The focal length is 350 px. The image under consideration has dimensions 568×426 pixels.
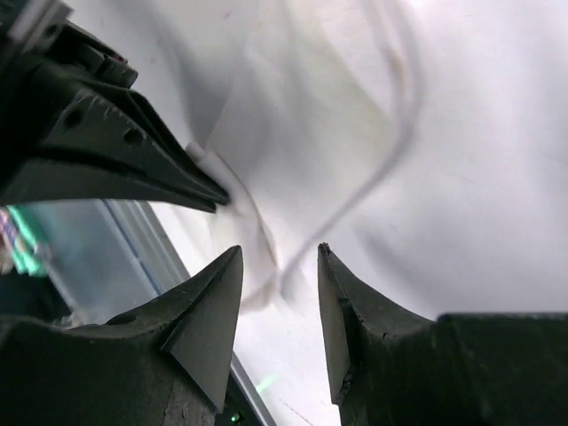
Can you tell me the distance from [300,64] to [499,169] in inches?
3.78

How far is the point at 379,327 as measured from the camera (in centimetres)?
6.6

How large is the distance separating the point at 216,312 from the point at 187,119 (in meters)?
0.17

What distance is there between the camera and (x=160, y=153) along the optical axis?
6.40 inches

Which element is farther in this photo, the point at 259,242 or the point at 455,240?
the point at 259,242

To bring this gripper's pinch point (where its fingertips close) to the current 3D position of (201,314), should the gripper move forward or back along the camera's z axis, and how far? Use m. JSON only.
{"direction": "back", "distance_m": 0.065}

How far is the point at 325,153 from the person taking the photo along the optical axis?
174mm

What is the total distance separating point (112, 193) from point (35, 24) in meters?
0.07

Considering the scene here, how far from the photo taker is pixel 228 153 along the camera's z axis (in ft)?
0.72

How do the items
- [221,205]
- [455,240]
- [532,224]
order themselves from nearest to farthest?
[532,224], [455,240], [221,205]

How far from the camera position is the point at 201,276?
108 millimetres

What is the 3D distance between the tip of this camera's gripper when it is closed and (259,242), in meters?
0.09

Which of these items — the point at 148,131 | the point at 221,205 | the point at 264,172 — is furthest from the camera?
the point at 221,205

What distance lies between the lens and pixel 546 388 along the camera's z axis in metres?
0.03

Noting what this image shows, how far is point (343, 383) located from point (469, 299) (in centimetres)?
10.9

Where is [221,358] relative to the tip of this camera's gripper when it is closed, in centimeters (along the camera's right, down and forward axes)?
(-1.6, 2.6, -4.4)

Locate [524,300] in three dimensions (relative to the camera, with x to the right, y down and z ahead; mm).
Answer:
(96, 37, 142)

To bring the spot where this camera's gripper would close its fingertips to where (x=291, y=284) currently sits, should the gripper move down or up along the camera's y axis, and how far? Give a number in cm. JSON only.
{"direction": "down", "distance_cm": 3.1}

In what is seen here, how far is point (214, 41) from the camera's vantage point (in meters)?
0.19

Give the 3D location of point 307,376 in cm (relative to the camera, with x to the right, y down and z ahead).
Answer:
(1.3, 12.9, 27.1)

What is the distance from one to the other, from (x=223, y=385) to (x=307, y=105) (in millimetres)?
125

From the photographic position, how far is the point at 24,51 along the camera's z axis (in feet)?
0.34

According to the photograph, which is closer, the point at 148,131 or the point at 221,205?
the point at 148,131

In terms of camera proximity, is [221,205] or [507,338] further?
[221,205]

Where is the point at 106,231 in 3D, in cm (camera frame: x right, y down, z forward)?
(-21.5, 2.3, 40.2)

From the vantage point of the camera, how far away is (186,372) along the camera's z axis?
0.07m

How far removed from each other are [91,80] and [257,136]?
8.5 centimetres
